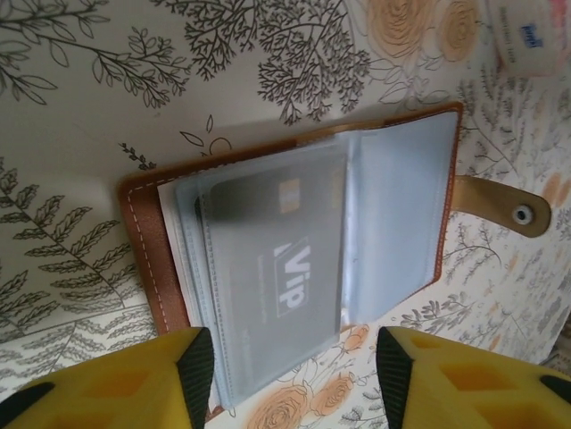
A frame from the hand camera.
<question>Does the small pale card at pixel (526, 37) sit sideways between the grey VIP card at pixel (277, 259) and the image's right edge?</question>
<answer>yes</answer>
<question>Pushing the small pale card at pixel (526, 37) over toward the grey VIP card at pixel (277, 259): left or right, camera view?</question>
<answer>left</answer>
